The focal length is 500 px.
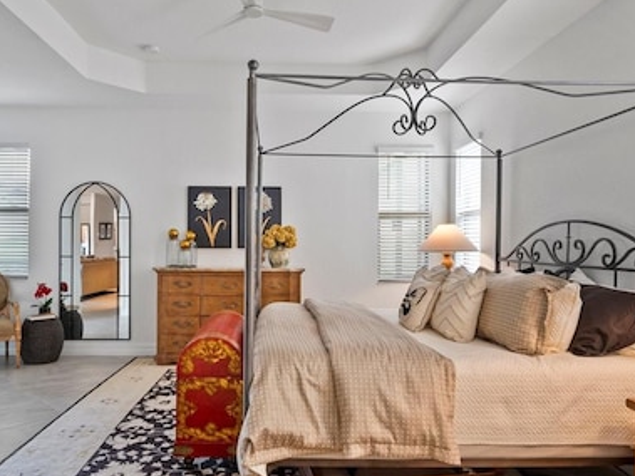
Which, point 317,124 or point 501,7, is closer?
point 501,7

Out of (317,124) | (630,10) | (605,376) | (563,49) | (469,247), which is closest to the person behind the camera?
(605,376)

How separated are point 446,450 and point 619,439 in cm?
76

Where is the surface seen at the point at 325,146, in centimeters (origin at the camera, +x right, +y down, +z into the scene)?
(7, -99, 545)

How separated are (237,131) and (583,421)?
417cm

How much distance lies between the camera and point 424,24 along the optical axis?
157 inches

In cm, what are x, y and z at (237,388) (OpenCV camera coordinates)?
(-44, 81, 265)

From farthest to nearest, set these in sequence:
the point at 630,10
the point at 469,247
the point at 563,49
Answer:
the point at 469,247 → the point at 563,49 → the point at 630,10

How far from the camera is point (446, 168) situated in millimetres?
5584

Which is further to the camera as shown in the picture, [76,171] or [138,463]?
[76,171]

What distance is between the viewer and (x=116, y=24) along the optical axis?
152 inches

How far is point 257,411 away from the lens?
2069 millimetres

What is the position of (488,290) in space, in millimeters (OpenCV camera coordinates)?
(929, 293, 2839)

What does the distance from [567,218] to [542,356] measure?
1.41m

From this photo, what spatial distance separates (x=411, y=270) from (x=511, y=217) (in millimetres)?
1518

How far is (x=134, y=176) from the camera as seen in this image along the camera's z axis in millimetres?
5231

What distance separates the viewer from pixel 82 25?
3883 millimetres

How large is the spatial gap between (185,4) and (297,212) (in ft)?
7.95

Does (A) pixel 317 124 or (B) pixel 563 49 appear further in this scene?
(A) pixel 317 124

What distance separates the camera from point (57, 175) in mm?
5140

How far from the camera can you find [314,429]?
211 cm

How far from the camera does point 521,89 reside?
13.1 feet

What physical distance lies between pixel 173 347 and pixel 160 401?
112cm
